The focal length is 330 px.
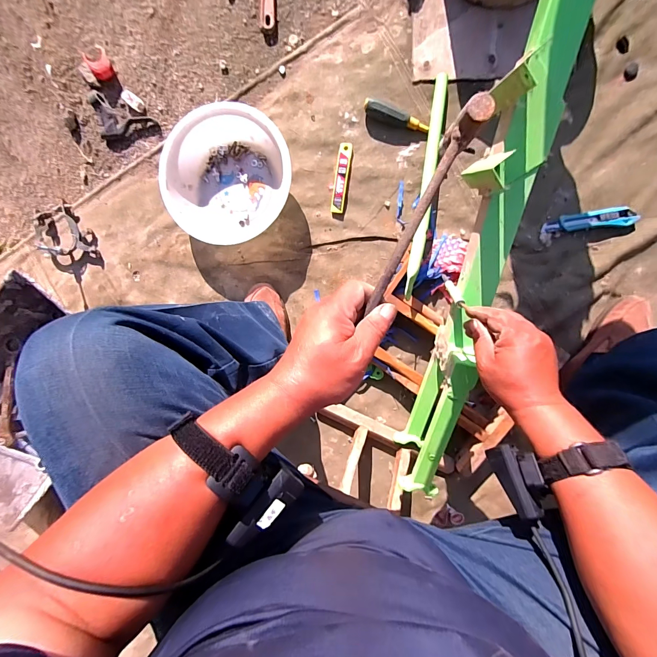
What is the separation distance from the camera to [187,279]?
28.72 inches

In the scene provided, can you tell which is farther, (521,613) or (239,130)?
(239,130)

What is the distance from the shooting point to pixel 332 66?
653 millimetres

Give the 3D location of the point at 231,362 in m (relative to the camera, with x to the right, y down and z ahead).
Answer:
(-0.119, 0.042, 0.412)

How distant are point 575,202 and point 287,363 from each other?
26.69 inches

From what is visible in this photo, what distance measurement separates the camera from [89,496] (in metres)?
0.244

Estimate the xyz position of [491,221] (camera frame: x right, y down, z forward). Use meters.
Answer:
(0.217, -0.142, 0.445)

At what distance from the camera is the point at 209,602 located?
0.770 ft

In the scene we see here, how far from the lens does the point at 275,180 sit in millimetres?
674

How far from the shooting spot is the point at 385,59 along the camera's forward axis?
640 mm

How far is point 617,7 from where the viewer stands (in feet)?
1.934

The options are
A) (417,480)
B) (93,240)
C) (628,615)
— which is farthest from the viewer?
(93,240)

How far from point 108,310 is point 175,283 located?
0.441m

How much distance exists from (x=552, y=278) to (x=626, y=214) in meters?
0.160

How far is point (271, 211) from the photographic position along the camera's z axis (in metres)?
0.686

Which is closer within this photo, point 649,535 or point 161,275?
point 649,535

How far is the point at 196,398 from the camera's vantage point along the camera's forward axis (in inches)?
12.69

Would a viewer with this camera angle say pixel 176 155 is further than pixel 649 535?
Yes

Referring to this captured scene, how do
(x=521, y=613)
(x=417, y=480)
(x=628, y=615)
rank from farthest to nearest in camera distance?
1. (x=417, y=480)
2. (x=521, y=613)
3. (x=628, y=615)

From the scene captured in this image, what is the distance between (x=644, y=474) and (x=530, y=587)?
0.588 feet

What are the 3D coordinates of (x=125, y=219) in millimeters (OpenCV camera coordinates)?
(-433, -234, 717)

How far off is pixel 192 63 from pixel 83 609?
0.858 metres

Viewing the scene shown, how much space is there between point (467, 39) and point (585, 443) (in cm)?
71.5
